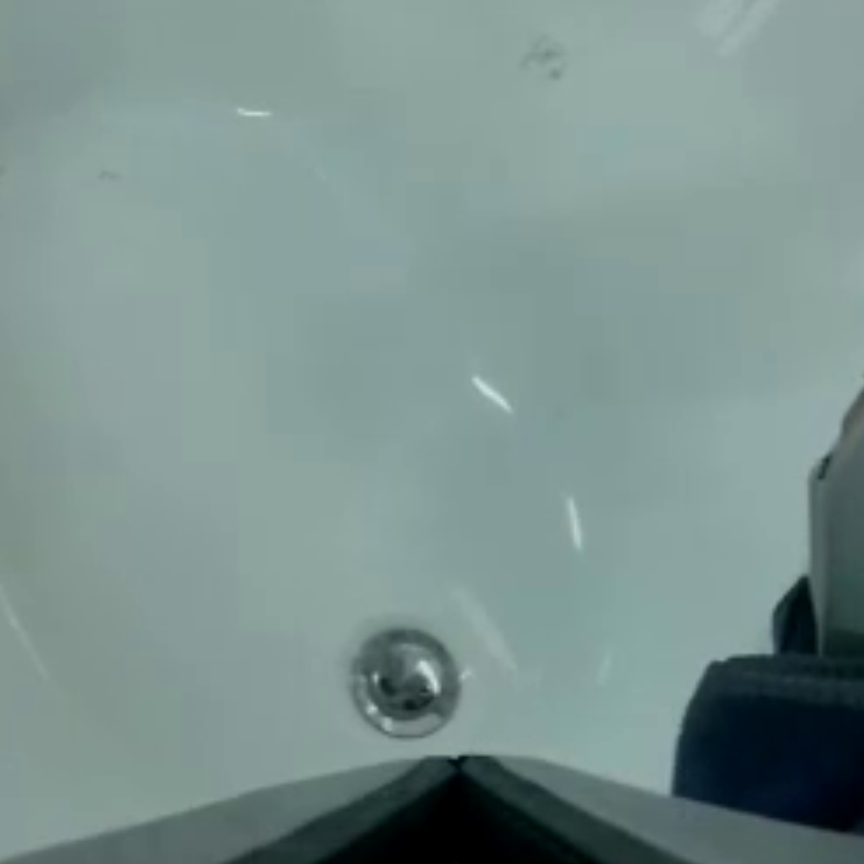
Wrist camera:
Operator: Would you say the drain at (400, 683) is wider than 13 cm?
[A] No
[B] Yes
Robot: [A] No
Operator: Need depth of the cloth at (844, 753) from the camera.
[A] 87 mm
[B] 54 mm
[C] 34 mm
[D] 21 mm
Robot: [A] 87 mm
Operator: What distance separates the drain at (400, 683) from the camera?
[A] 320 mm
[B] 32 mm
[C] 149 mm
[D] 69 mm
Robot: [A] 320 mm
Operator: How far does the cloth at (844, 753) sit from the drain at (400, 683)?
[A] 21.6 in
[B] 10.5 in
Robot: [B] 10.5 in
